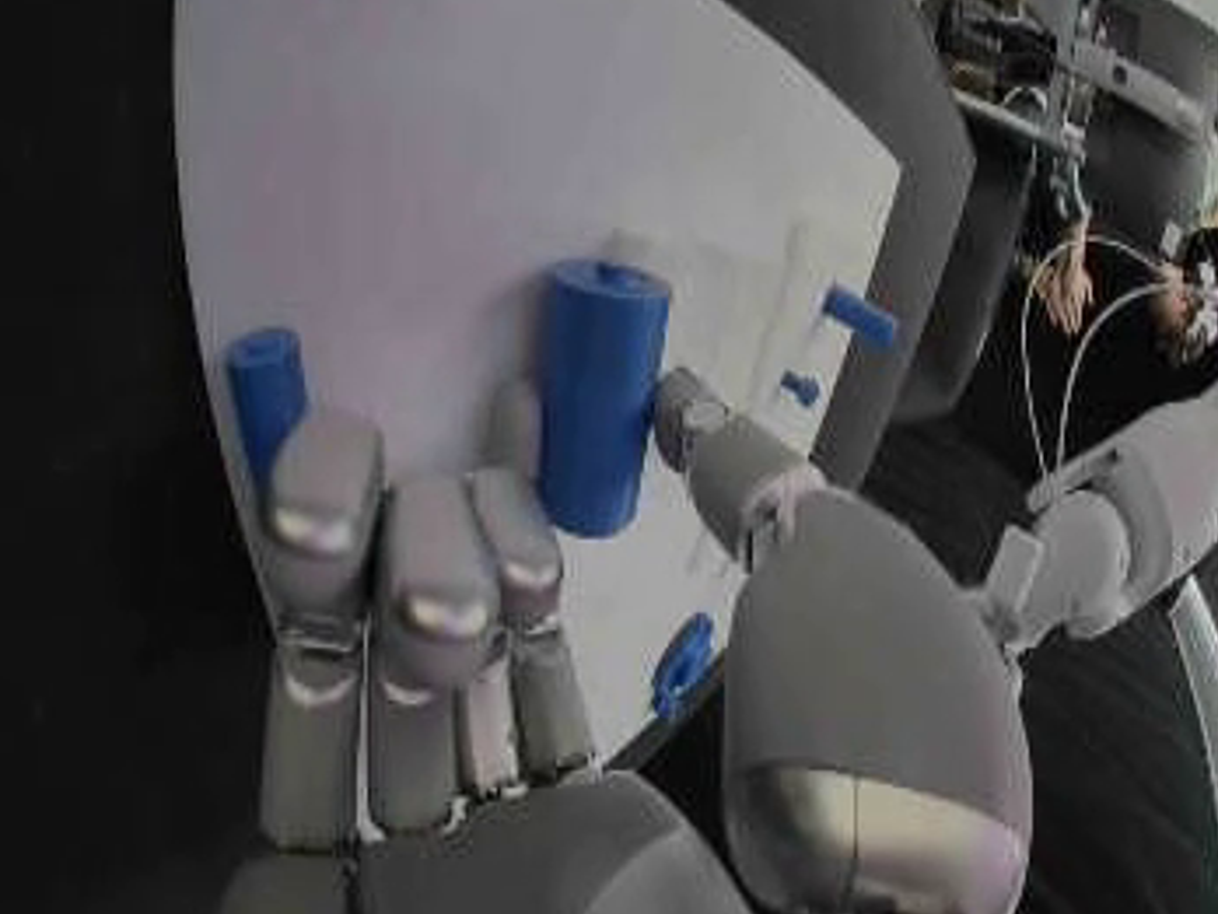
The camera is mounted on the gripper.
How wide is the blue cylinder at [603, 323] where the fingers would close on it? approx. 29 mm
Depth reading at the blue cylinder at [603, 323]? approx. 114 mm
